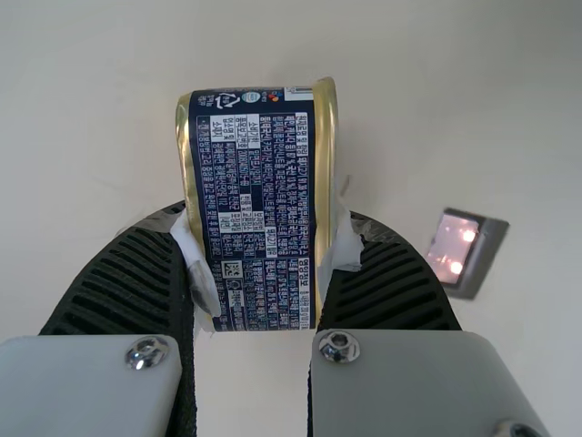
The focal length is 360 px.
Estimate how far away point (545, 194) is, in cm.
22.9
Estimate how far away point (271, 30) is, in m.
0.177
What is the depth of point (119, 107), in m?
0.180
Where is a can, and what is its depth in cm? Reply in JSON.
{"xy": [259, 174], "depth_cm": 10.0}
